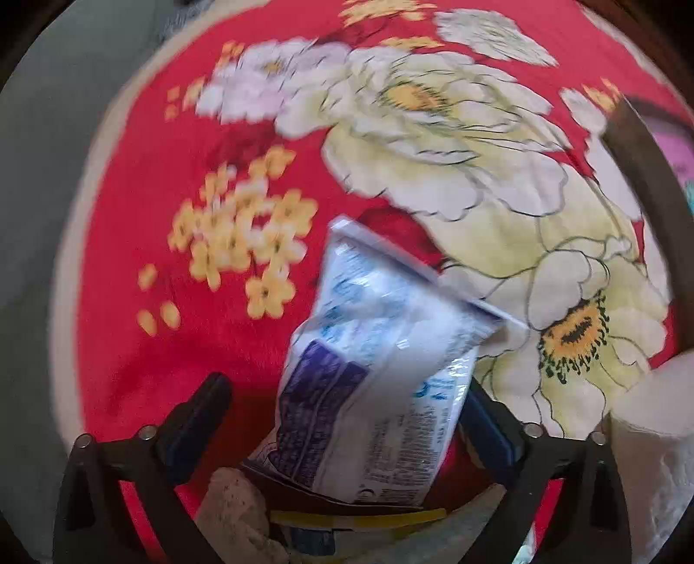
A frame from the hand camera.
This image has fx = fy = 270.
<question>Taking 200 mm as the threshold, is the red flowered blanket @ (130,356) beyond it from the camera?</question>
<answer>no</answer>
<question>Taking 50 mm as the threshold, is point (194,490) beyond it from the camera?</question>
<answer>yes</answer>
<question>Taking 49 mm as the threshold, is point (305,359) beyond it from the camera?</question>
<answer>yes</answer>
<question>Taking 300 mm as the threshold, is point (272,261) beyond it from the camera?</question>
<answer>no</answer>
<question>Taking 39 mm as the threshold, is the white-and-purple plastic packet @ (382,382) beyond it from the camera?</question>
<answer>yes</answer>
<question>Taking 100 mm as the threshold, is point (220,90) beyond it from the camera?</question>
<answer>yes</answer>
